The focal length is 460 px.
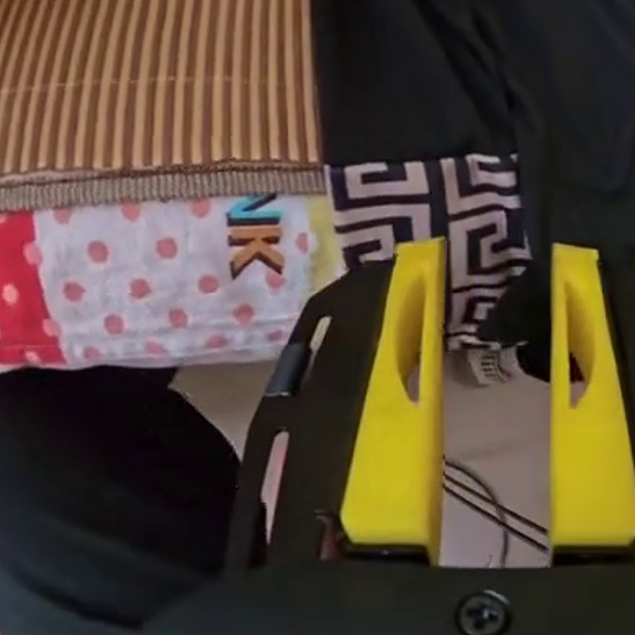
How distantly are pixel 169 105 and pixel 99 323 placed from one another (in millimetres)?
105

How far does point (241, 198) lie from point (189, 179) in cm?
2.6

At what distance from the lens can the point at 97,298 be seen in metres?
0.219

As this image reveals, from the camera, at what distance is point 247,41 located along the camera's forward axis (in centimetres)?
21.1

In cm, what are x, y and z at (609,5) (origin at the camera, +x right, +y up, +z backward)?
(21.4, 25.3, -26.0)

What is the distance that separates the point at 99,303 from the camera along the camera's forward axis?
8.68 inches

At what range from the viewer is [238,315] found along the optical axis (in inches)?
9.70

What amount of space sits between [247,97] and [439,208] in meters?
0.110

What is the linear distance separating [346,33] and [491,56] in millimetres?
93

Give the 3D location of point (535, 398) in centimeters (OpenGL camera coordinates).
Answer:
(49.1, -20.1, -98.6)

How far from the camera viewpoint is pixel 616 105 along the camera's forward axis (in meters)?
0.255

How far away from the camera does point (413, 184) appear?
0.224m

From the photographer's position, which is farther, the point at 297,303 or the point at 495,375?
the point at 495,375

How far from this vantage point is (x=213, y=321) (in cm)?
24.5

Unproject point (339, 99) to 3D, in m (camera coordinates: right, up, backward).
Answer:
(0.006, 0.107, -0.217)

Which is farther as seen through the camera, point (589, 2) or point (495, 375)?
point (495, 375)

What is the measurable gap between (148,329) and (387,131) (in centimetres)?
15.5

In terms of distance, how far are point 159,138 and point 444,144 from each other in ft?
0.463

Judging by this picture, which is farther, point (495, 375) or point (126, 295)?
point (495, 375)

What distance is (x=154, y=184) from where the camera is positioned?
0.671 ft

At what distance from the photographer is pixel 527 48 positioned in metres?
0.248
